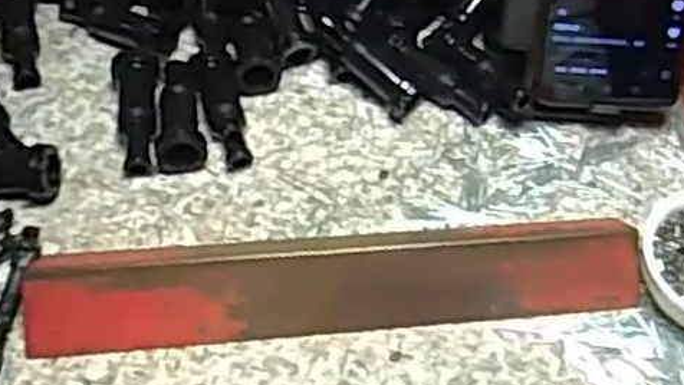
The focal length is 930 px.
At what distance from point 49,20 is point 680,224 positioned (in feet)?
1.17

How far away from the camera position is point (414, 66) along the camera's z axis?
1.601 ft

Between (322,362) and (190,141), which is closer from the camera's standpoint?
(322,362)

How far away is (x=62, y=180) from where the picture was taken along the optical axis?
18.45 inches

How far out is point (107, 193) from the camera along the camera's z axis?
1.528 feet

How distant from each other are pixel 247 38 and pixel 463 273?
0.19 meters

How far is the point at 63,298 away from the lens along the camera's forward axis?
411mm

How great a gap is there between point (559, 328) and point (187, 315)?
16.0cm

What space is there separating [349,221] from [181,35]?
155mm

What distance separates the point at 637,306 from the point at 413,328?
0.10 m

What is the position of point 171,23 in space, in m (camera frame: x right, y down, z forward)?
(-0.091, -0.093, 0.522)

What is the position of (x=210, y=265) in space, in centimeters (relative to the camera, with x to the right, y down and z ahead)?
(-5.3, 3.0, 40.9)

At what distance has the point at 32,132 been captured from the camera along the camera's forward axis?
0.49 m

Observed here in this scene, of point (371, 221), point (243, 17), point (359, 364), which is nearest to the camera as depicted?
point (359, 364)

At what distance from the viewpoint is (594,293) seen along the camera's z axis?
1.381 ft

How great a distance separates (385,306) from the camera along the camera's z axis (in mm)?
416

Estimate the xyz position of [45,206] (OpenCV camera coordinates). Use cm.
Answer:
(-13.4, 0.5, 46.0)

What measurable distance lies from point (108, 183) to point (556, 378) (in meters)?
0.23

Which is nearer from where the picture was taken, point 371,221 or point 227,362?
point 227,362

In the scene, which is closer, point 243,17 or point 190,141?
point 190,141

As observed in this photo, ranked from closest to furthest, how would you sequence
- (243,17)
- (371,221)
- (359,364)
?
1. (359,364)
2. (371,221)
3. (243,17)

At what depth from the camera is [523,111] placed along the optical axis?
47.8 centimetres

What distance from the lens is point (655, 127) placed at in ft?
1.60
